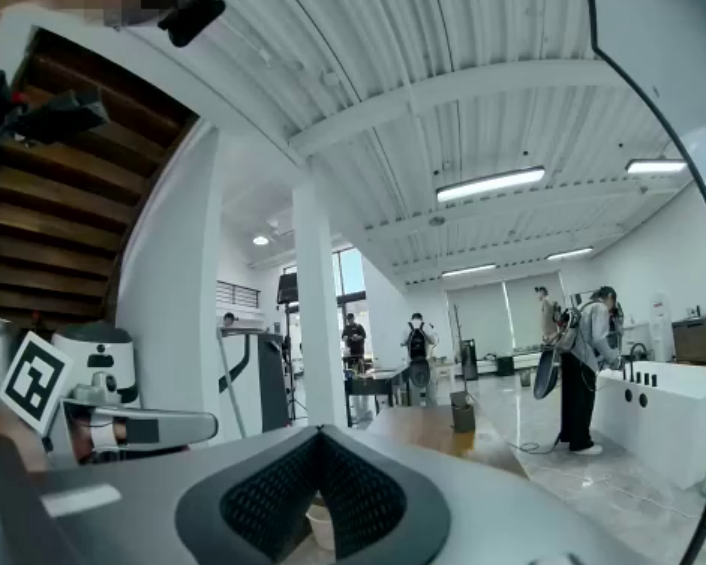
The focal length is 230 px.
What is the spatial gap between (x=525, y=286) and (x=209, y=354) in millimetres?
6494

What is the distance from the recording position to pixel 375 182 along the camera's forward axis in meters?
2.556

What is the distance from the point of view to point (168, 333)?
40.15 inches

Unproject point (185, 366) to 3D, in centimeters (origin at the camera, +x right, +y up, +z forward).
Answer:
(-83.6, -40.3, 89.2)

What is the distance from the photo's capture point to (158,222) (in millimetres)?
1433

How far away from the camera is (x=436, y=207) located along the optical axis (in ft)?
10.073

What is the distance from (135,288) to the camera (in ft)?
4.657

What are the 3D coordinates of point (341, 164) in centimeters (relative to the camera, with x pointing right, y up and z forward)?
(-9.8, 121.1, 223.2)

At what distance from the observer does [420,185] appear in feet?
8.668

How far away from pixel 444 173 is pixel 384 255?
7.319ft

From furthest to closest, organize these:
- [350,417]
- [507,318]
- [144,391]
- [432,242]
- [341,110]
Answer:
[507,318] → [432,242] → [350,417] → [341,110] → [144,391]

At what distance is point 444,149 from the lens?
2.090m

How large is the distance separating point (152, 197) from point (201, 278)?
159.3cm

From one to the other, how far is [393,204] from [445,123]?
129.1cm

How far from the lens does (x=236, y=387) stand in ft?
4.080

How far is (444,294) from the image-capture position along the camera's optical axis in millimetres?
5629

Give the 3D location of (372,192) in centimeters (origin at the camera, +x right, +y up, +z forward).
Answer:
(24.8, 109.2, 273.4)

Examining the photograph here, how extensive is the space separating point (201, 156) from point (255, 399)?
176.6 cm

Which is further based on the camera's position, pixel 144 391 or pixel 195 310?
pixel 144 391

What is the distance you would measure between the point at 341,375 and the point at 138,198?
2.156m

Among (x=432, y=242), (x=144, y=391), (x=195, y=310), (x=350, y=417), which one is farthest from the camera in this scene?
(x=432, y=242)

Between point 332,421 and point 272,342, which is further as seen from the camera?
point 272,342

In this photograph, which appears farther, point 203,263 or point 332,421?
point 332,421
